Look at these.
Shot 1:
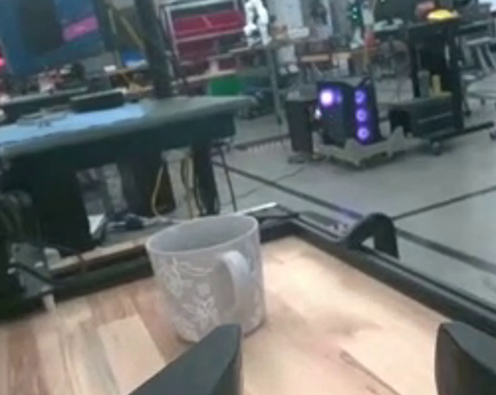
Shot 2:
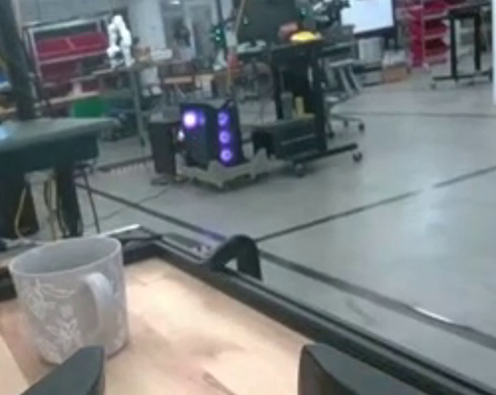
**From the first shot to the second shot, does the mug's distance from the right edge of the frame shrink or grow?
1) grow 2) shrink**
1

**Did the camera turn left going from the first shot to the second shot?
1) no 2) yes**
1

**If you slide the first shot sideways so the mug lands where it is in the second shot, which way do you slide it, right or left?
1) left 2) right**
1

